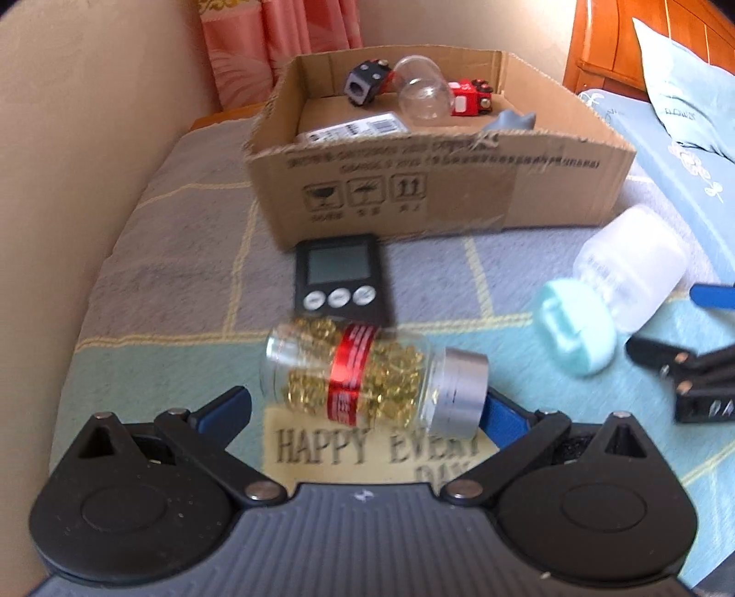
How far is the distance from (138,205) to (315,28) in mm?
508

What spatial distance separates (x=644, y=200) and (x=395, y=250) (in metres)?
0.27

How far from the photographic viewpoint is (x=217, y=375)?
178 millimetres

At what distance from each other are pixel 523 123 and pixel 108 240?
357mm

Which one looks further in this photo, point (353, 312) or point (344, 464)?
point (353, 312)

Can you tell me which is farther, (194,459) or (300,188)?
(300,188)

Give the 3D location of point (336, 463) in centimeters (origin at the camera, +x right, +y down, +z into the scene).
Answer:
(-1.3, 7.2, 14.9)

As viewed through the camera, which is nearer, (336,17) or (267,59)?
(267,59)

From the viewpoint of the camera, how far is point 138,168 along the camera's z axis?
0.29 m

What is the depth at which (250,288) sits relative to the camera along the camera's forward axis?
20.8 cm

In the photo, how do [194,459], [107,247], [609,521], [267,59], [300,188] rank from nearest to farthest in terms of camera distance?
[609,521]
[194,459]
[300,188]
[107,247]
[267,59]

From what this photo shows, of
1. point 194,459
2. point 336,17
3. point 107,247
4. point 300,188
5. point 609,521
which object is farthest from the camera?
point 336,17

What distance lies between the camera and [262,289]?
20.7 cm

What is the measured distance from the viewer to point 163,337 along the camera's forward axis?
19.2 cm

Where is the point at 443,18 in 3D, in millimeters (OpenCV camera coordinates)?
(234, -866, 728)

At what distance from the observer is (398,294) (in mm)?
199

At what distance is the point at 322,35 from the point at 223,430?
0.70m

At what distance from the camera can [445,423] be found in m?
0.12

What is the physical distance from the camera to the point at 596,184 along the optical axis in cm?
18.0

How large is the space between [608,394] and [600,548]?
153 millimetres

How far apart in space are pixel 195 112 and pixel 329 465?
0.49m

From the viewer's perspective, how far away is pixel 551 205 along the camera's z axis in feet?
0.65

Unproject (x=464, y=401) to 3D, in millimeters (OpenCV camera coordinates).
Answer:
(37, 35, 121)
